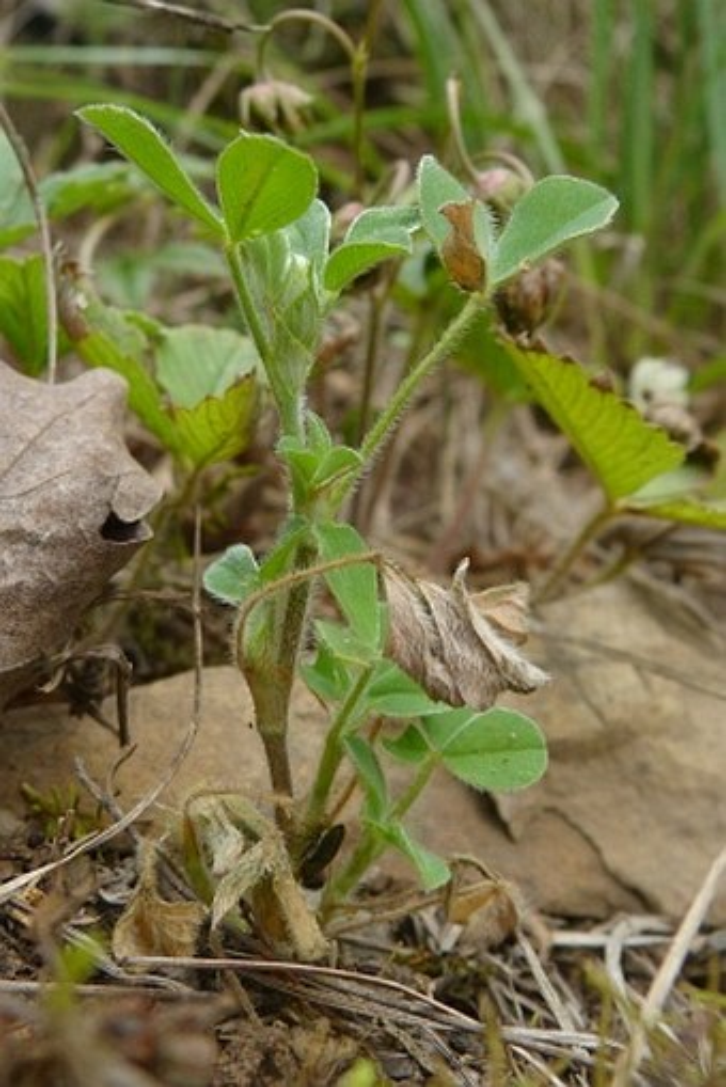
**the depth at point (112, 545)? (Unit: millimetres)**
Approximately 301 mm

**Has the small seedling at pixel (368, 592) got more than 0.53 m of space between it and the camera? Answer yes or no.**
No

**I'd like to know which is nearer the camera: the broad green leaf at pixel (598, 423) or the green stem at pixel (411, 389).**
The green stem

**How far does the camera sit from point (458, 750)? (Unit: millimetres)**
Approximately 285 mm

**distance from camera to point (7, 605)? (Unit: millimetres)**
Approximately 293 mm

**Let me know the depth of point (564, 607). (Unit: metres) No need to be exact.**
Approximately 0.40 m

